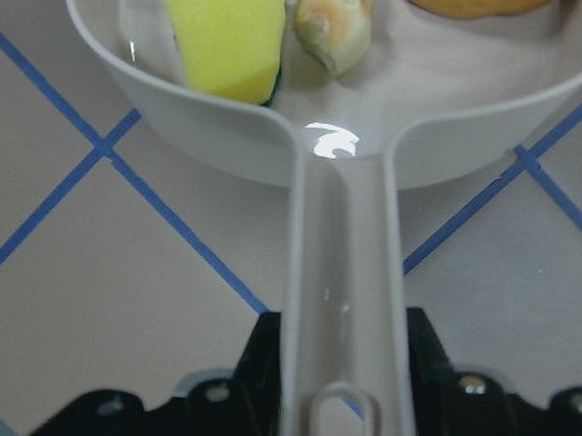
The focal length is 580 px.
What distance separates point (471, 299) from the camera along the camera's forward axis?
0.442 meters

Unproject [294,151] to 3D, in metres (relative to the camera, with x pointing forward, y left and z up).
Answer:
(0.165, -0.001, 0.019)

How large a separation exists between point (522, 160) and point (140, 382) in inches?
13.54

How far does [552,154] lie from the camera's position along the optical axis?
16.50 inches

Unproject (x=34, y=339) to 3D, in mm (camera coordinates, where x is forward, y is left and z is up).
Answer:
(479, 213, -101)

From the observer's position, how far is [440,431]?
0.367ft

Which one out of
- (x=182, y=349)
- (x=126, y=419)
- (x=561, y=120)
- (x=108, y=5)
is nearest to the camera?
(x=126, y=419)

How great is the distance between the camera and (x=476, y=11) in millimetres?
253

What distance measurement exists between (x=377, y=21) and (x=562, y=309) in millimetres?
292

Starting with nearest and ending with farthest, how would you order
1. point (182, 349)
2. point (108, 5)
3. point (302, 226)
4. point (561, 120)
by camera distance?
point (302, 226) → point (108, 5) → point (561, 120) → point (182, 349)

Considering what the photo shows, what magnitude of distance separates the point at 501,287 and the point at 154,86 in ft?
1.139

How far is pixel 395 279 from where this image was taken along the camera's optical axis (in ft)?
0.466

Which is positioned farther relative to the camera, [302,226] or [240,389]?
[302,226]

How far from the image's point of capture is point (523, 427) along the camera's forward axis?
0.340ft

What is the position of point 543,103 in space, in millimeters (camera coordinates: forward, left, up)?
(184, -80, 37)

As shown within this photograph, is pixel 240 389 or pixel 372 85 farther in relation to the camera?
pixel 372 85

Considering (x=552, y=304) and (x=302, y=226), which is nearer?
(x=302, y=226)

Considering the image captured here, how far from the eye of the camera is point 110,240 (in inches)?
18.46

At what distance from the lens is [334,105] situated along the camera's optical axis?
0.251 m

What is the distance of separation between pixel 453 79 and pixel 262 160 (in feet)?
0.352

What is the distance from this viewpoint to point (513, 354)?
1.460 feet

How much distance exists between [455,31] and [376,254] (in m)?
0.150

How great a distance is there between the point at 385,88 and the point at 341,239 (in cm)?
11.4
